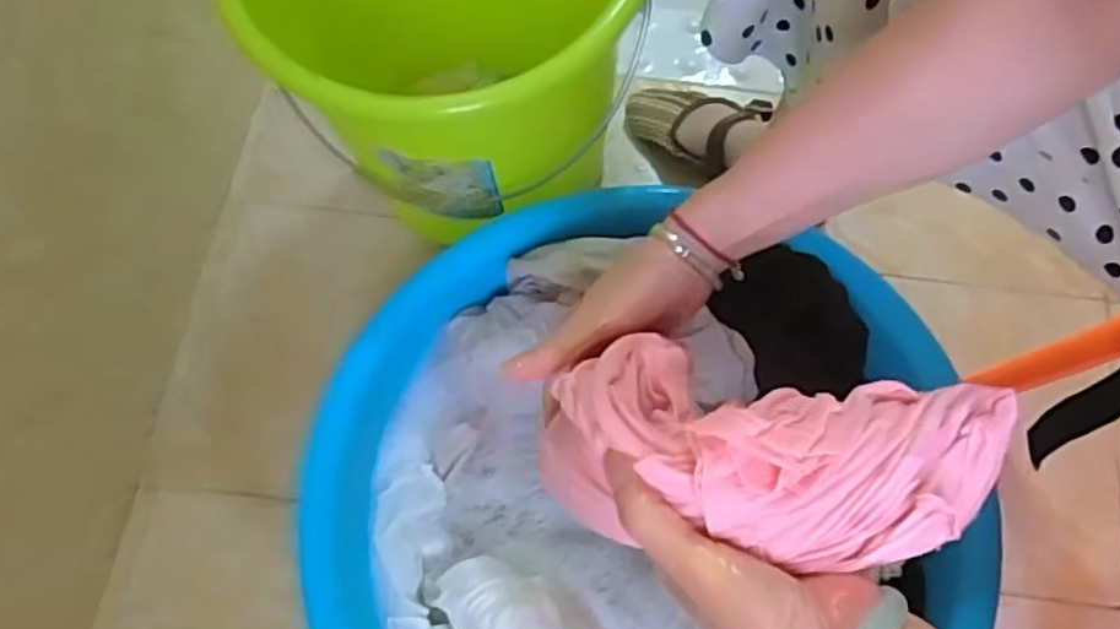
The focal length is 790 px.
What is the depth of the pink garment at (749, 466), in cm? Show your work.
Edge pixels: (548, 426), (989, 493)
Physical size ≈ 19.1 cm
Size in the image = √((989 - 548)² + (493 - 426)²) = 446 px
Depth = focal length × physical size / size in the image = 790 × 19.1 / 446 = 33.8 cm
